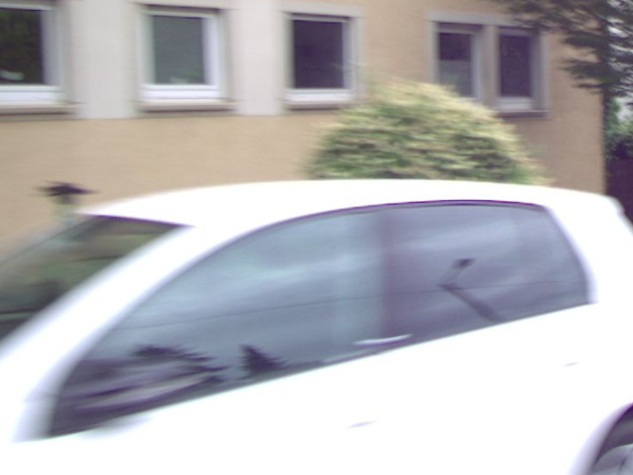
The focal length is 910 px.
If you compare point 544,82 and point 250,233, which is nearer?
point 250,233

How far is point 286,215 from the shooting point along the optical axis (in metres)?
2.73

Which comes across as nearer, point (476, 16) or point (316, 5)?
point (316, 5)

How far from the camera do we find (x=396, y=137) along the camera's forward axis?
18.2 ft

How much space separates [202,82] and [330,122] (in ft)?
12.8

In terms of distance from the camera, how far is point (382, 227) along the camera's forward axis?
2923mm

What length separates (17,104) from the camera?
27.6 ft

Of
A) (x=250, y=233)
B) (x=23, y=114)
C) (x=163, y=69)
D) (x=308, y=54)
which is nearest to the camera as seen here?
(x=250, y=233)

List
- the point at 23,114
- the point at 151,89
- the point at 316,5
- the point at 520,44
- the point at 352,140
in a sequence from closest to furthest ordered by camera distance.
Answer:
the point at 352,140
the point at 23,114
the point at 151,89
the point at 316,5
the point at 520,44

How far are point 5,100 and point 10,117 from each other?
6.7 inches

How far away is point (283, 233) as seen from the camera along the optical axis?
2946 millimetres

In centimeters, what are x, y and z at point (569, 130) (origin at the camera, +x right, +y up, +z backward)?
(354, 144, -1232)

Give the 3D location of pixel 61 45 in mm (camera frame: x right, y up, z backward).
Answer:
(-2294, 1712, -8679)

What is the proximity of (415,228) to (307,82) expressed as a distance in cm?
905

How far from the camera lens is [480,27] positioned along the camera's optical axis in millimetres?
11410

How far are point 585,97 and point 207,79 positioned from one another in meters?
5.70

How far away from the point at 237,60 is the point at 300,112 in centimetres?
90

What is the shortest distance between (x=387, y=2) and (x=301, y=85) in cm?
183

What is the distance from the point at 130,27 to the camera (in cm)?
889

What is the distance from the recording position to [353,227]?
303cm

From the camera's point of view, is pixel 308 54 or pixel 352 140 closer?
pixel 352 140

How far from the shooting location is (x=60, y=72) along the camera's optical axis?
8696 mm

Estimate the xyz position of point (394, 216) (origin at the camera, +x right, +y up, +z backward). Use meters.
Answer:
(0.26, 0.07, -2.98)
